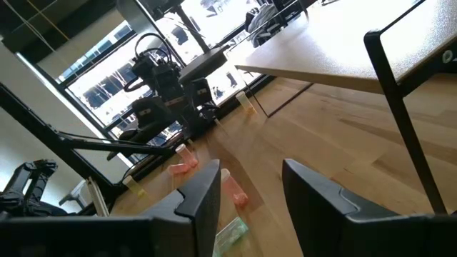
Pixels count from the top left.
the pink bottle at pixel (232,189) camera depth - 41 cm
the pink bottle at pixel (232,189) alignment move from the gripper axis - left: 1 cm, down: 19 cm
